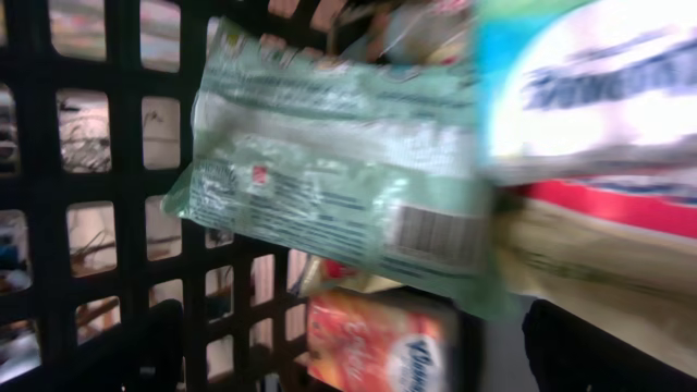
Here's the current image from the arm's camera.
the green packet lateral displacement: left 0.5 centimeters
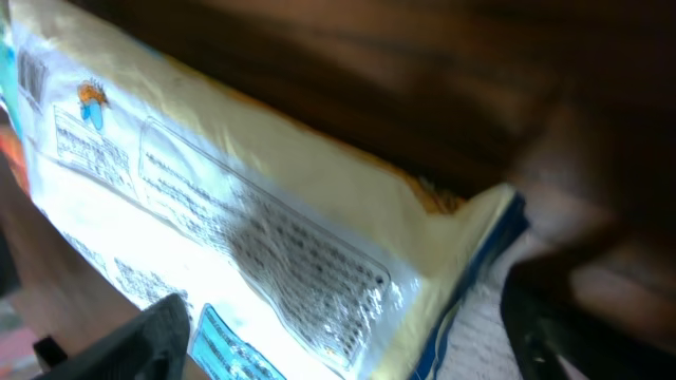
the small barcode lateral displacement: left 11.1 centimeters
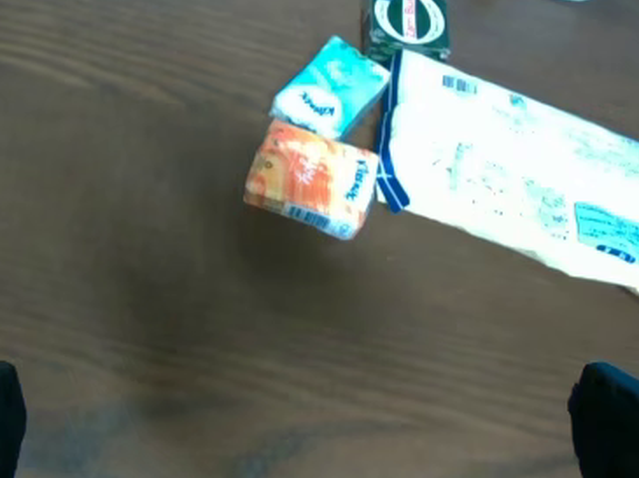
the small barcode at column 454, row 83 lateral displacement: right 10.8 centimeters
